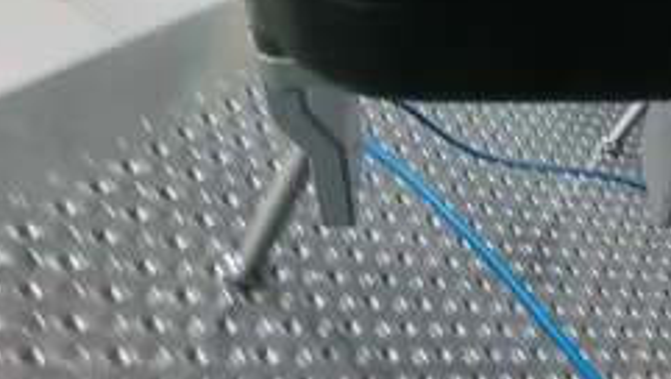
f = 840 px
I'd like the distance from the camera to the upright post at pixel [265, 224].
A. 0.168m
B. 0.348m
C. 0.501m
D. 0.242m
B.
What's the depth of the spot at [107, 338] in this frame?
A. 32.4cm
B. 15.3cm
A.
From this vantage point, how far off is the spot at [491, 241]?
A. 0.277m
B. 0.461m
B.
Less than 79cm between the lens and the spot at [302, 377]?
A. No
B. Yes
B.
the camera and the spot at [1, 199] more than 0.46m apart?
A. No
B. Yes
A.
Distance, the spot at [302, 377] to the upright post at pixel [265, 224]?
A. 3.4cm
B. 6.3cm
B.
